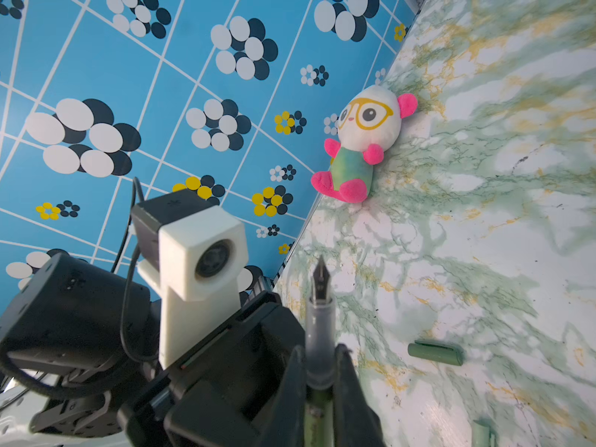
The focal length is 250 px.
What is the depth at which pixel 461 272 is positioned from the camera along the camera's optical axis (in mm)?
272

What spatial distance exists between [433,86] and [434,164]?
5.41 inches

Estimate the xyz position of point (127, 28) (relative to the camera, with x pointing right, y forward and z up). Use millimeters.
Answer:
(-265, 403, 286)

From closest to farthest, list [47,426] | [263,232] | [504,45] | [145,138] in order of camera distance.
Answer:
[47,426]
[504,45]
[145,138]
[263,232]

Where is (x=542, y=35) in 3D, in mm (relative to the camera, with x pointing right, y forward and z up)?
(286, 266, 207)

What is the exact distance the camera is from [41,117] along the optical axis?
1.369 ft

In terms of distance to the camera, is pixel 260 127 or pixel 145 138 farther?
pixel 260 127

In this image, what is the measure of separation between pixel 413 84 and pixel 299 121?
0.780ft

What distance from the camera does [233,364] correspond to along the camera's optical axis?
14.3 cm

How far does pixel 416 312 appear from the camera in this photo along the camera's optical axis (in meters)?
0.304

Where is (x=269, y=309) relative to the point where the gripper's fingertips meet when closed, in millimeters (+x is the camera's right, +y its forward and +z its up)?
(-23, 70, -4)

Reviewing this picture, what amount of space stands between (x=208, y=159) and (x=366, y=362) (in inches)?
17.71

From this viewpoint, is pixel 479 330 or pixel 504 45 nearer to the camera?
pixel 479 330

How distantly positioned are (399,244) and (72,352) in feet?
1.127

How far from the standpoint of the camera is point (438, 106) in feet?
1.187

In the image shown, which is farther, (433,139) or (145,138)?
(145,138)

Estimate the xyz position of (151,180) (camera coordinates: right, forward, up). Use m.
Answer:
(-0.285, 0.508, 0.080)

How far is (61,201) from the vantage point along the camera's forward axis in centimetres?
47.7

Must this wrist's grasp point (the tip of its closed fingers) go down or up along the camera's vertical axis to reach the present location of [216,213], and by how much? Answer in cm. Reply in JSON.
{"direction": "up", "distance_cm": 5.3}

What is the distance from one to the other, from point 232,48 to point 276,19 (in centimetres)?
9.6

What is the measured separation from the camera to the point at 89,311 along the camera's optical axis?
0.540ft

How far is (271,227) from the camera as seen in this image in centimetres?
64.2

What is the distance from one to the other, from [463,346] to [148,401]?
277 millimetres

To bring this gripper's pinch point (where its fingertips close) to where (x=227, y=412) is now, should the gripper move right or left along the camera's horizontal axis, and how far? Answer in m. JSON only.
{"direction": "left", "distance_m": 0.037}

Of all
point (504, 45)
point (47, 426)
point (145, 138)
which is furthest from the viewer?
point (145, 138)

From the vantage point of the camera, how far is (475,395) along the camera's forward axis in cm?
23.2

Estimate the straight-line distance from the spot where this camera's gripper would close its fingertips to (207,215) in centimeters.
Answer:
7.4
